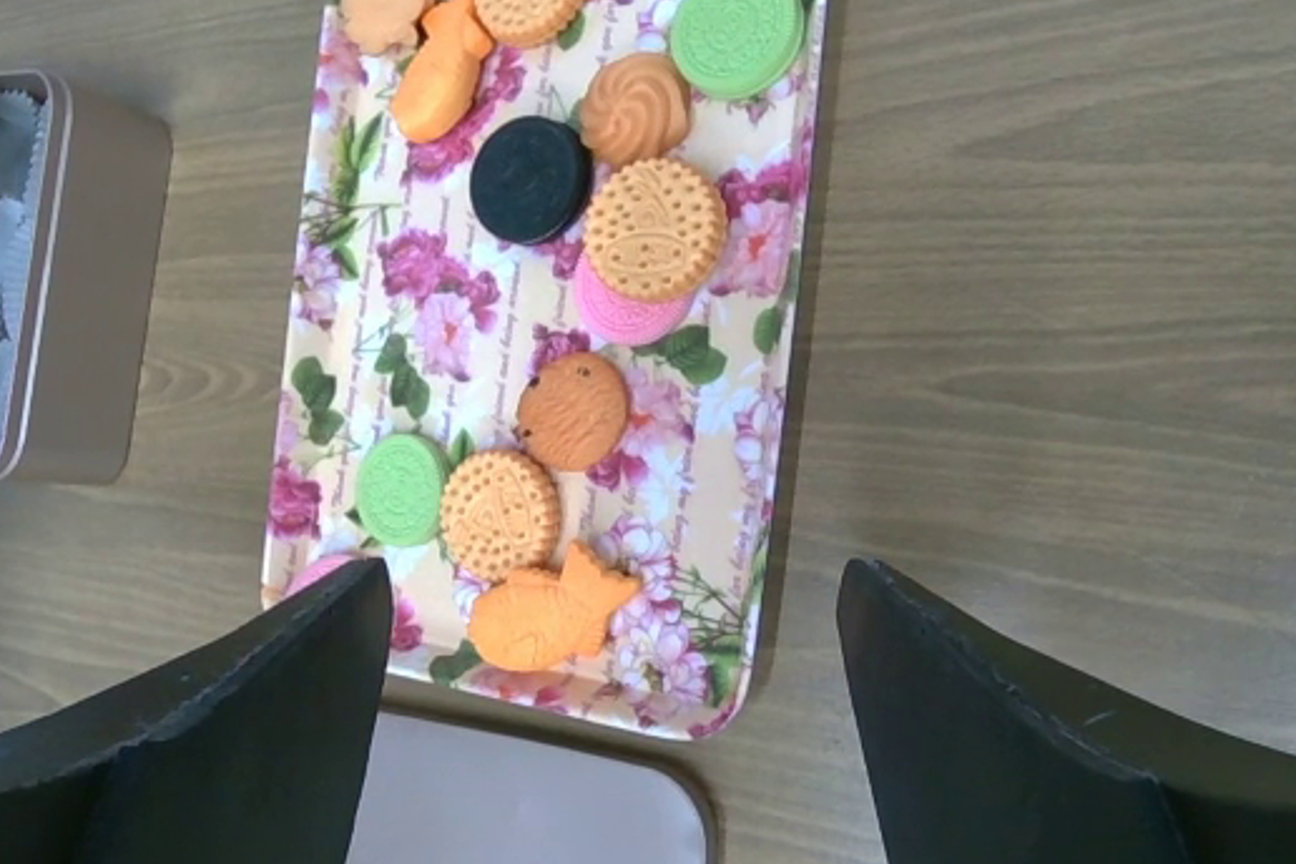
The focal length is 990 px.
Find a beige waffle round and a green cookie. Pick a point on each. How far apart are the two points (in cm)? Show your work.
Beige waffle round: at (503, 503), depth ≈ 35.1 cm
Green cookie: at (737, 33), depth ≈ 31.9 cm
Gap across the image ≈ 17.3 cm
Depth gap = 35.1 - 31.9 = 3.2 cm
Distance = √(gap across the image² + depth gap²) = √(17.3² + 3.2²) = 17.6 cm
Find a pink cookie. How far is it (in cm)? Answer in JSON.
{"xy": [631, 322], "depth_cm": 33.7}
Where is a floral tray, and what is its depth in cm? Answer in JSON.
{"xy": [425, 322], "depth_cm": 38.5}
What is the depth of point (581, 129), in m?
0.354
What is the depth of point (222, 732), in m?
0.092
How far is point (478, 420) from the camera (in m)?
0.371
